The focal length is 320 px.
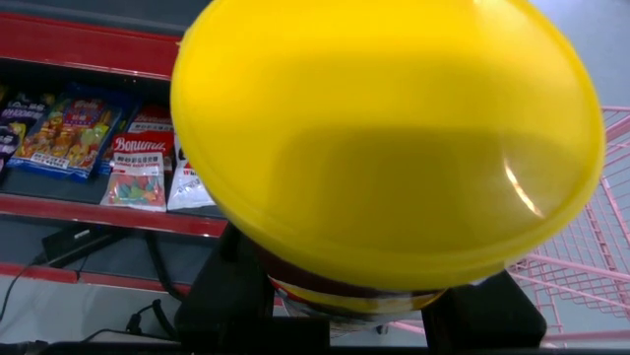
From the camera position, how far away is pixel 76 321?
3.111 feet

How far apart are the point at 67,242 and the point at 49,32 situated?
87.9cm

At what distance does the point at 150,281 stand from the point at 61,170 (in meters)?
0.460

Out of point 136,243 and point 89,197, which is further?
point 136,243

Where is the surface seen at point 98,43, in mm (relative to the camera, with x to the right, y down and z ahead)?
(-196, -123, 295)

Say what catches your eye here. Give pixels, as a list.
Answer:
- pink wire cart [591,257]

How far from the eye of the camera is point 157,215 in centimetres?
64.4

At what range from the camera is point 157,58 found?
300 millimetres

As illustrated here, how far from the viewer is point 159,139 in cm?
67.2

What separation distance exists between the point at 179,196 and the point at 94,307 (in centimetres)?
61.4

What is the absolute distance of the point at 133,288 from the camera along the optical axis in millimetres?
989

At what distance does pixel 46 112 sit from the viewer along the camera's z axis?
698 millimetres

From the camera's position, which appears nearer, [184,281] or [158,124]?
[158,124]

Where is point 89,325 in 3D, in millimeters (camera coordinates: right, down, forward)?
(-657, 434, 946)

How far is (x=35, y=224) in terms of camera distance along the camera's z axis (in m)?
0.990

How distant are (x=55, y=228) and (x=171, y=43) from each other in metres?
0.996

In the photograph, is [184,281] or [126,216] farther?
[184,281]

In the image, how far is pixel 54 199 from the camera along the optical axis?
636 millimetres
